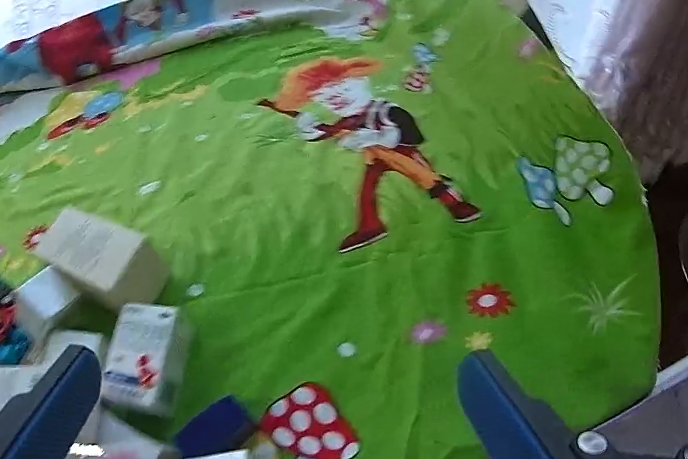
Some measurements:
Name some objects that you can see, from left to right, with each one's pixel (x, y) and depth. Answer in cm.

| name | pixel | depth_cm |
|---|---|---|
| white box | [48, 296] | 27.3 |
| white box | [58, 340] | 27.1 |
| white box | [115, 263] | 28.2 |
| white box | [148, 351] | 25.4 |

